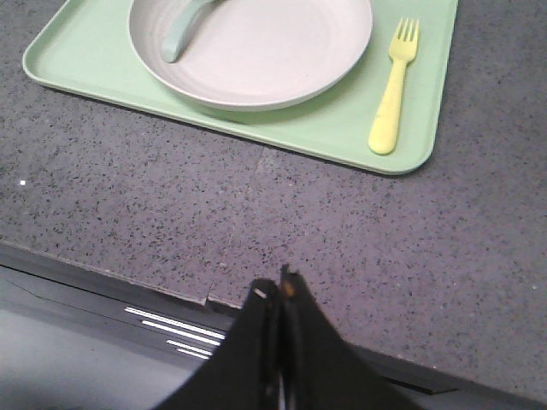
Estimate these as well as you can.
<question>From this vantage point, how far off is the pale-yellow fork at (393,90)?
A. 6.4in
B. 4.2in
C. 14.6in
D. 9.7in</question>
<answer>C. 14.6in</answer>
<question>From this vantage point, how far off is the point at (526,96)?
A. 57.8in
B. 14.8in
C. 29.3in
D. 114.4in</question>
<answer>B. 14.8in</answer>
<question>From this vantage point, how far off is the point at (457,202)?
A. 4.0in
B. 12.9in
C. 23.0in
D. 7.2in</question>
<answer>B. 12.9in</answer>
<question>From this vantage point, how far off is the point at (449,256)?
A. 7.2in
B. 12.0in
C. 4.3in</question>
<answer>B. 12.0in</answer>
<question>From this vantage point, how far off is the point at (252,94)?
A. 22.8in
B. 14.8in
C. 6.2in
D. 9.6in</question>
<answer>B. 14.8in</answer>
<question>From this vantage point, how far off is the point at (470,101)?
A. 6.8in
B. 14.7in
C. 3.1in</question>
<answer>B. 14.7in</answer>
